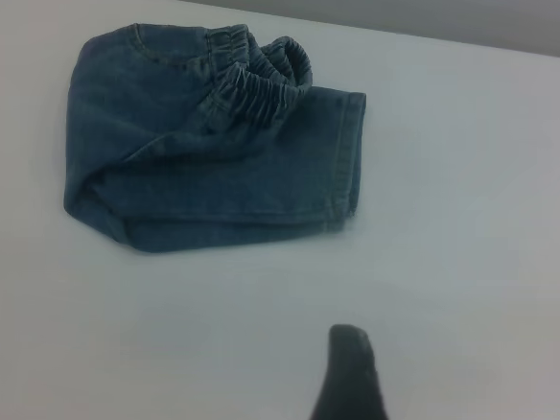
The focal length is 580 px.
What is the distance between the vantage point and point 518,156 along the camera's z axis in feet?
2.061

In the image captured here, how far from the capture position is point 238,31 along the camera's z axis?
620 mm

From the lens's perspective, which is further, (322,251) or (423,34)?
(423,34)

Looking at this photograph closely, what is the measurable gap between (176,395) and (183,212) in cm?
16.1

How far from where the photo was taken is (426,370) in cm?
47.8

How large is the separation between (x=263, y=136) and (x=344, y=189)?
0.096 m

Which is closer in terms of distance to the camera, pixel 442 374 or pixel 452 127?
pixel 442 374

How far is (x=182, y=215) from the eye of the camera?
53.1 cm

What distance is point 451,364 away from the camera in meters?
0.482

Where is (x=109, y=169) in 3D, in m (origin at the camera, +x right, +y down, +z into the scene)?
(-0.157, -0.038, 0.538)

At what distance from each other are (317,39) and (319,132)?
0.192 metres

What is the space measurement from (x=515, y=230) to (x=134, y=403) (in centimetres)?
38.0

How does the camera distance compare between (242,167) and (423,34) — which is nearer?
(242,167)

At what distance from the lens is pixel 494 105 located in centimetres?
67.7

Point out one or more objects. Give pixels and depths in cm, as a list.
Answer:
- pants (205, 165): 55.5 cm

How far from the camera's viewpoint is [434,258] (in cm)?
54.5

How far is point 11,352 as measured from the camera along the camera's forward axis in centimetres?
47.1

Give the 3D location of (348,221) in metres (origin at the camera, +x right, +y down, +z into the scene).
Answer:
(0.066, 0.012, 0.566)
